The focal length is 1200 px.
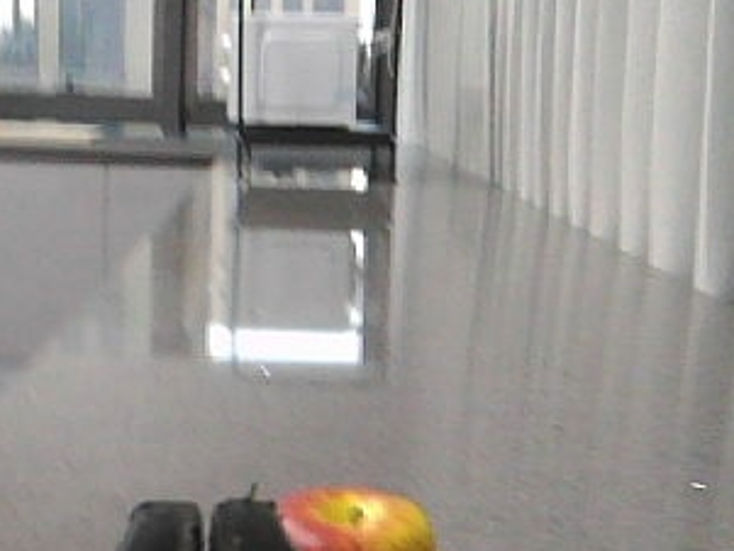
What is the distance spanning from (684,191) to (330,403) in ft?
2.64

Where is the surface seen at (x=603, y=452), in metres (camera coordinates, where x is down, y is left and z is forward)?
(0.108, -0.142, 0.757)

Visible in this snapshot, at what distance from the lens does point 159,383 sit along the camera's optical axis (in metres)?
0.87

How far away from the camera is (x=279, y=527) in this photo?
0.12 metres

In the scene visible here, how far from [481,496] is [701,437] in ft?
0.67

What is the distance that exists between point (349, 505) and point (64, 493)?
0.24 metres

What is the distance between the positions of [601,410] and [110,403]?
0.34 meters

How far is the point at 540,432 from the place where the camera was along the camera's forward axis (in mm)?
792

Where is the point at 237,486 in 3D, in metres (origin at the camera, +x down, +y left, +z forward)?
(0.116, 0.071, 0.656)

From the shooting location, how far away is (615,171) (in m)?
1.80

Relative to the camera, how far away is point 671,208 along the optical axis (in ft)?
5.03

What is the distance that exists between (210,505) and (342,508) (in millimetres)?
190

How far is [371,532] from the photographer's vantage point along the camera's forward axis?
16.70 inches

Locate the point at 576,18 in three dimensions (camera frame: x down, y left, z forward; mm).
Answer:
(-412, -330, 1999)

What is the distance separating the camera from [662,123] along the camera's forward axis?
154.6 cm

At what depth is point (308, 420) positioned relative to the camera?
0.79 m

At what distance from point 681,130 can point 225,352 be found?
75.2 centimetres

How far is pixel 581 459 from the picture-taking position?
0.74m
